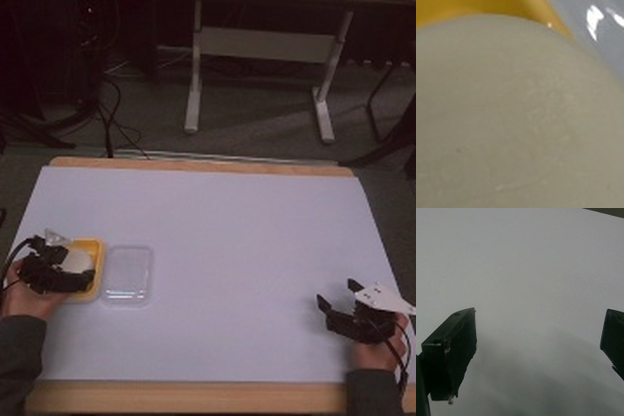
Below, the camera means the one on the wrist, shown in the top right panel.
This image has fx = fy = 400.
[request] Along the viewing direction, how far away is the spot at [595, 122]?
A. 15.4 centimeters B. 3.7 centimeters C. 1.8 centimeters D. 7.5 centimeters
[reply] D
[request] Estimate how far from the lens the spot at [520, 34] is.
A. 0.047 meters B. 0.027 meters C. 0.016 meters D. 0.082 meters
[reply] D
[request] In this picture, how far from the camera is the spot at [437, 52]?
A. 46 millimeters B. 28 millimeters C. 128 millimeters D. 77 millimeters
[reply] D
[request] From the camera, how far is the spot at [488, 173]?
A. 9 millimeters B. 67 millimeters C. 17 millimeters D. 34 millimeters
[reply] B
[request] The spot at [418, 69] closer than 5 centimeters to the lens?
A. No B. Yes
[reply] A
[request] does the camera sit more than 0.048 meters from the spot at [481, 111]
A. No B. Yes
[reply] B
